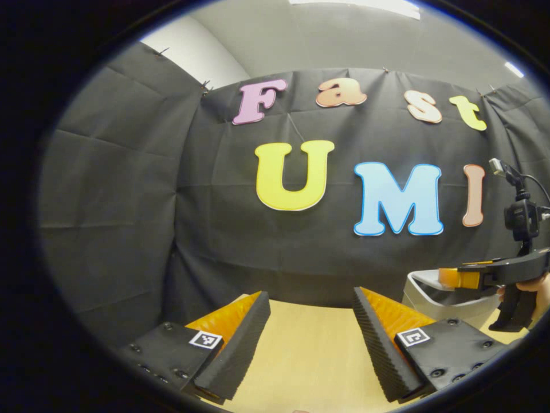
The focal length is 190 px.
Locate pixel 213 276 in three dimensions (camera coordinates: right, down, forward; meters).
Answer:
(-0.353, 0.421, 0.902)

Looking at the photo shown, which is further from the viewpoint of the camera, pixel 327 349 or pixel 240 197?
pixel 240 197

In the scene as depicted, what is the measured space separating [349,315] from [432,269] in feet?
1.452

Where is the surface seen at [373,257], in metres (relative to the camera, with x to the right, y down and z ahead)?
(0.399, 0.240, 0.646)

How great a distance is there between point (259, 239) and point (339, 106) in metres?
0.849

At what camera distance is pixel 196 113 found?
1092 mm

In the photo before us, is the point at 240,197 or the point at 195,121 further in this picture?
the point at 195,121

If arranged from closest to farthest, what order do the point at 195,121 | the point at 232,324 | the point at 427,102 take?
the point at 232,324, the point at 427,102, the point at 195,121

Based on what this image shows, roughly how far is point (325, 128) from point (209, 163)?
0.642 meters

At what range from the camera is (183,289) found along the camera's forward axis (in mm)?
925

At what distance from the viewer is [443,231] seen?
53.7 cm

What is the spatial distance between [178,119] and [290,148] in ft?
2.736

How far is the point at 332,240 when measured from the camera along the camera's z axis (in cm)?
71.4

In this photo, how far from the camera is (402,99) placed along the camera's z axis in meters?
0.655

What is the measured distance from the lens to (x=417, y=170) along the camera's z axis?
1.992ft

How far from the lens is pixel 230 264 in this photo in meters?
0.866

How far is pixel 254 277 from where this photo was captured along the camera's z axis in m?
0.822
